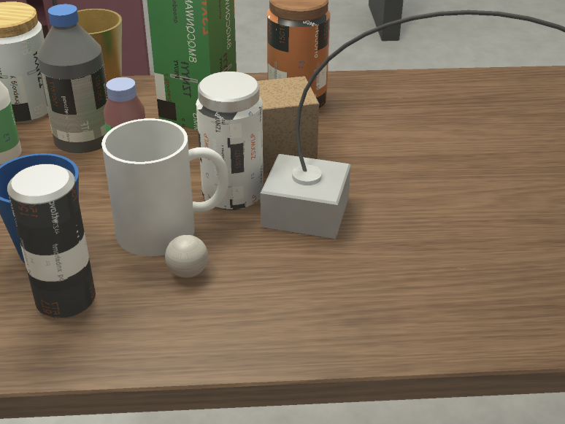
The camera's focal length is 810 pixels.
Input: Which lies at a shorter distance from the camera: the jar near [231, 136] or the can near [52, 239]? Return JSON.
Output: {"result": "can"}
Input: Which lies at a shorter distance from the camera: the spot at pixel [17, 81] or the ball near [186, 256]? Return JSON.
Output: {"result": "ball near [186, 256]"}
Input: Which lies at a shorter distance from the camera: the spot at pixel [149, 230] or the spot at pixel [77, 199]? Return JSON.
Output: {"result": "spot at pixel [77, 199]"}
Input: Which lies at a shorter distance from the camera: the spot at pixel [117, 73] or the mug near [154, 185]? Return JSON.
Output: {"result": "mug near [154, 185]"}
